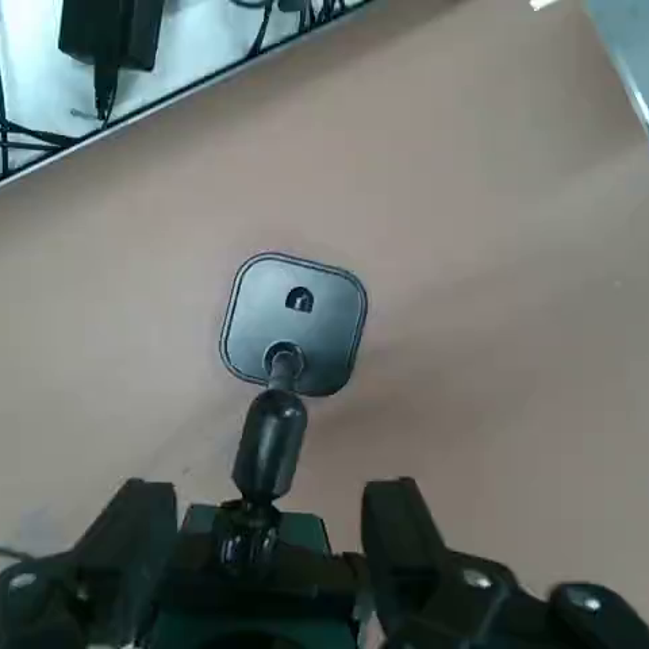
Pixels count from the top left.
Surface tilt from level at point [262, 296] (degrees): 3°
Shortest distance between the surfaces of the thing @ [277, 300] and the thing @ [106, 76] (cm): 19.0 centimeters
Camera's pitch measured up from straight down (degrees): 4°
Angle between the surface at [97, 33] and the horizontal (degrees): 23°
